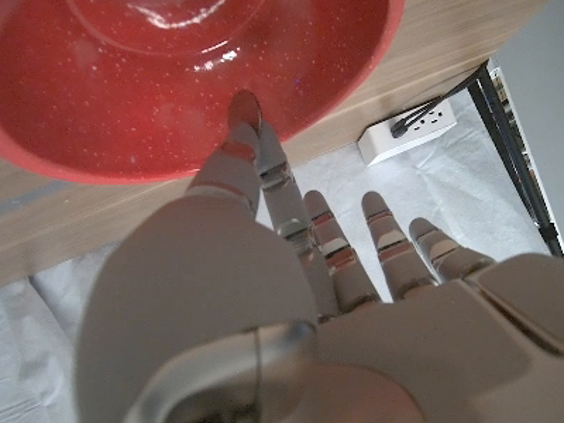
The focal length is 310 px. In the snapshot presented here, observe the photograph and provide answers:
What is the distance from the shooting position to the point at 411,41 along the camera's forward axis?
11.24 inches

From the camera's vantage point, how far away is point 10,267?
45.6cm

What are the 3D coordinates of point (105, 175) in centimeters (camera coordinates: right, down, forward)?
(-8.9, -1.6, 17.0)

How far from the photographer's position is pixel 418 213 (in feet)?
1.834

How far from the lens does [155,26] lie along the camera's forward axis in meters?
0.170

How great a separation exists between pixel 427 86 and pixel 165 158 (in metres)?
0.377

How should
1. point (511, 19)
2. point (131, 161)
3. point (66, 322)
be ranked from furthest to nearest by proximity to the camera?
point (66, 322)
point (511, 19)
point (131, 161)

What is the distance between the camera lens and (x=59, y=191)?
11.49 inches

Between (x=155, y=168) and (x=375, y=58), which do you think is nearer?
(x=375, y=58)

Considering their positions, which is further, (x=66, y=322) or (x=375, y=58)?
(x=66, y=322)

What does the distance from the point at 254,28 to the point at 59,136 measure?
0.111 meters

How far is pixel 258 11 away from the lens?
181 millimetres

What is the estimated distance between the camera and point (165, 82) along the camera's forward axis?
0.193 metres

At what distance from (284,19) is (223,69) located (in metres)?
0.046

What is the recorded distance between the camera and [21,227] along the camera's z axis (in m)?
0.337

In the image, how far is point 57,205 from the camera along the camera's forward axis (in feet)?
1.035

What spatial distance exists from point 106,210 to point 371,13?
1.138 feet

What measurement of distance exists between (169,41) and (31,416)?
0.627 meters

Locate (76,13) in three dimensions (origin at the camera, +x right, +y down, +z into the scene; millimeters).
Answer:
(-86, -77, 149)

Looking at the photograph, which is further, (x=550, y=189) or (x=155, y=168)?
(x=550, y=189)

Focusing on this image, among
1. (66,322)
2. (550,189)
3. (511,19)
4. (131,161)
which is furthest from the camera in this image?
(550,189)

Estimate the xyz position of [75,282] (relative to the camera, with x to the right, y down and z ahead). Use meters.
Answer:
(-0.342, 0.112, 0.549)

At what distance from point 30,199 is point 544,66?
6.683 feet
